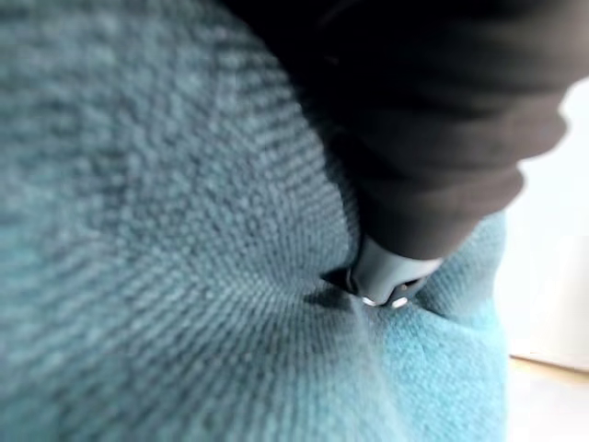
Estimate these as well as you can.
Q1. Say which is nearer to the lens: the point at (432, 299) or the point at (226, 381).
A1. the point at (226, 381)

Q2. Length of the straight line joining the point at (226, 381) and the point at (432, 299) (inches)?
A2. 3.1in

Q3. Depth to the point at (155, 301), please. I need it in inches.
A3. 2.0in

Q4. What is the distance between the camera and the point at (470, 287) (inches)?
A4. 3.9in

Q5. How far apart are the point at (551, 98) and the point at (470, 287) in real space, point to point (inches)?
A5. 2.7in

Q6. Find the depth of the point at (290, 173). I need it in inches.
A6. 2.5in

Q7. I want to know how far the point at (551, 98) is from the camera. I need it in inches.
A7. 2.0in

